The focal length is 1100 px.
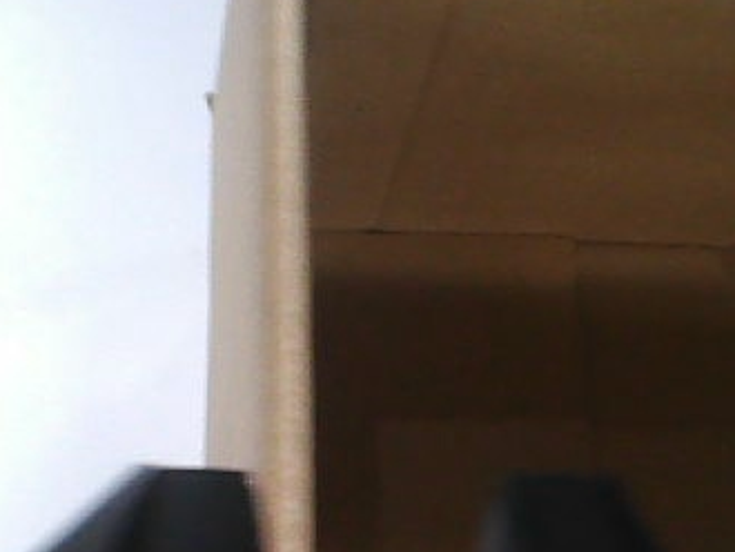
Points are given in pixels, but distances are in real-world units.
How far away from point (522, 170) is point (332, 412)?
0.114 meters

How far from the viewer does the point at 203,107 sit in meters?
0.452

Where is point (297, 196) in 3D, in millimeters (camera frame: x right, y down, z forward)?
(-10, -11, 150)

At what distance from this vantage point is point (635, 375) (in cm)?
44.2

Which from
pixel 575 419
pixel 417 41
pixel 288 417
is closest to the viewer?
pixel 288 417

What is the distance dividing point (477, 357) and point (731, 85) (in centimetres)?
13.7

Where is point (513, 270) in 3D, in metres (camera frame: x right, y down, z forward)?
(0.059, -0.002, 0.449)

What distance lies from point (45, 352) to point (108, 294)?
0.099ft

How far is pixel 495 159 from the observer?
400mm

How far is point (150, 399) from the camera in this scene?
375 mm

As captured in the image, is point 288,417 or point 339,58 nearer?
point 288,417

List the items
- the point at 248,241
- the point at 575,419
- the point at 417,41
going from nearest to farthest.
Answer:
the point at 248,241, the point at 417,41, the point at 575,419

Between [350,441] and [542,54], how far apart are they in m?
0.155

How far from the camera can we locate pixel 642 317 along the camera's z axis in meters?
0.453

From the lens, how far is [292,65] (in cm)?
16.6

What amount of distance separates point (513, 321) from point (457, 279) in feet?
0.092

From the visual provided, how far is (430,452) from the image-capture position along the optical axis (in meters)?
0.407

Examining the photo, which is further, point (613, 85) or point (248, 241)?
point (613, 85)

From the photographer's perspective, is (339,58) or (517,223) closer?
(339,58)

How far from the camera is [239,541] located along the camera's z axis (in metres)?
0.105

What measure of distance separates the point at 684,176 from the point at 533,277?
7.1 centimetres

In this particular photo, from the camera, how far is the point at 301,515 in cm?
12.5

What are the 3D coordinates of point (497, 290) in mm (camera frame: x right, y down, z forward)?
(53, 6, 444)
